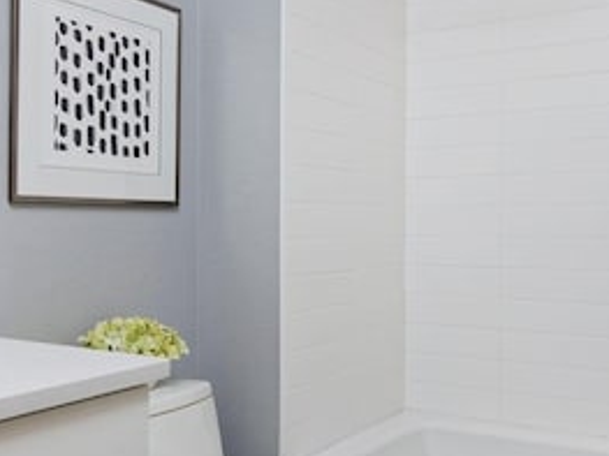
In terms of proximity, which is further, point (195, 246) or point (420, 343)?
point (420, 343)

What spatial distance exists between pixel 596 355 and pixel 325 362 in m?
0.85

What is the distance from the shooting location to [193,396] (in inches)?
74.0

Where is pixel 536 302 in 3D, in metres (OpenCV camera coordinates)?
(0.75, 0.24, 2.49)

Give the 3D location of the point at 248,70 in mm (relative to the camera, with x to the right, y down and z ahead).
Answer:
(-154, -435, 2173)

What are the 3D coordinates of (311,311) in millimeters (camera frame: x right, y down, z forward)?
(20, 240, 2206)

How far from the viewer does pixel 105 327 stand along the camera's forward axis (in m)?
1.80

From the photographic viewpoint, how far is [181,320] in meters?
2.21

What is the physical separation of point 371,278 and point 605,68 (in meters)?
0.98

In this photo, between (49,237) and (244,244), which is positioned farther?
(244,244)

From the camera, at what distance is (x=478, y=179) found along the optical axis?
103 inches

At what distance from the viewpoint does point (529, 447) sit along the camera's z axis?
2.38 m

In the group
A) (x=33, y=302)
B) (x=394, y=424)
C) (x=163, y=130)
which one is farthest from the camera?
(x=394, y=424)

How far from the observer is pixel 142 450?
4.11ft

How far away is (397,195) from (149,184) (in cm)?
95

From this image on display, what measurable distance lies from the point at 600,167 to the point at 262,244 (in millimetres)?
1093

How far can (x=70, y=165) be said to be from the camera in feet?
6.08

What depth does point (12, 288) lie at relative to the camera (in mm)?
1715

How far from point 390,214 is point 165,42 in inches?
37.6

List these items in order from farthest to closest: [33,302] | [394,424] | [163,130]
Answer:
[394,424] > [163,130] > [33,302]

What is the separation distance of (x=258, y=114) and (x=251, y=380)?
735 mm

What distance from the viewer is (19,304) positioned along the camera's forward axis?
5.68ft

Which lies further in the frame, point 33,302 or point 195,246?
point 195,246
